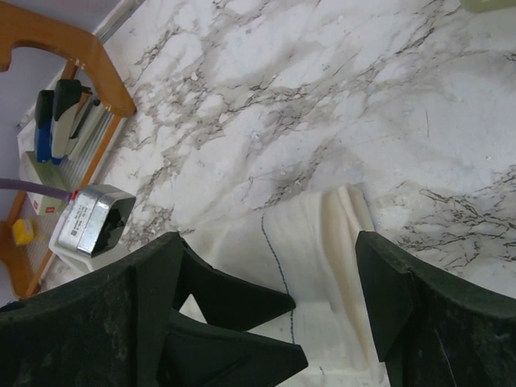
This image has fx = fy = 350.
1. Is the cloth at (284, 247) beyond where the jaws end up after a 5 cm advance along their pointing direction?
yes
2. What's the horizontal offset of the cloth at (284, 247) from the tool tip in this view? Give it in cm. Reply in plain English.
The lateral offset of the cloth at (284, 247) from the gripper fingertips is 0.7 cm to the right.
